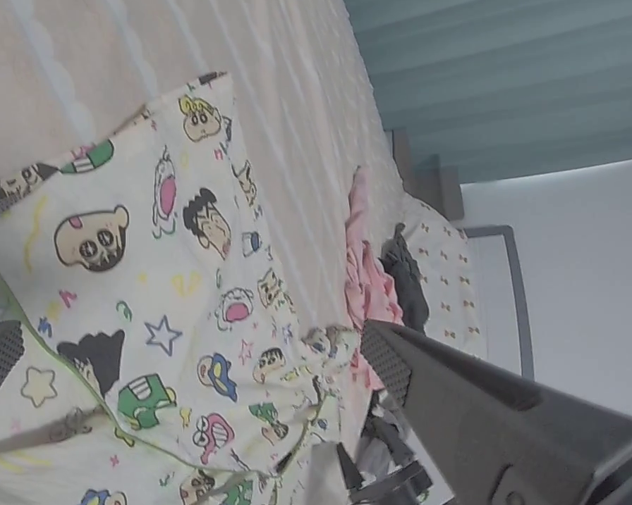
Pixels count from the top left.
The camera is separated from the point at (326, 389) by 0.595 metres.
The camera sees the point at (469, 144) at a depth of 1.772 metres.
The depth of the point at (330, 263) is 0.623 metres.
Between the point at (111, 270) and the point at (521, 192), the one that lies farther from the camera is the point at (521, 192).
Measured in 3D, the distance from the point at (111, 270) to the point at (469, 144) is 1.876 metres.
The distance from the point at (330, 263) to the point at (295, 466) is 0.305 metres.
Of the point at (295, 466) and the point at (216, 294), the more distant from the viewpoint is the point at (295, 466).
